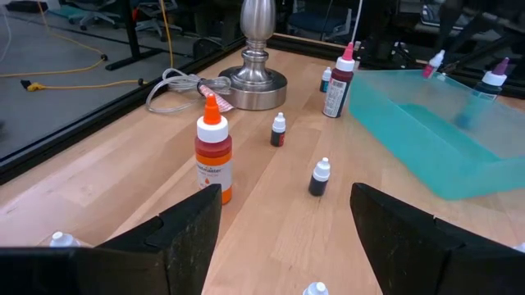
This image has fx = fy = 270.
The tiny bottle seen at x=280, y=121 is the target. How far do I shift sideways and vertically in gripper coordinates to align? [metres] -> Right: 0.009 metres / down: 0.030 metres
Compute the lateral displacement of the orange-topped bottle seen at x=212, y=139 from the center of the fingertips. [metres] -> Left: 0.057 metres
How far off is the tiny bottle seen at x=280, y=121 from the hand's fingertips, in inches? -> 10.0 inches
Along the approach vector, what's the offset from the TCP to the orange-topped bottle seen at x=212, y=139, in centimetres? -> 12.5 centimetres
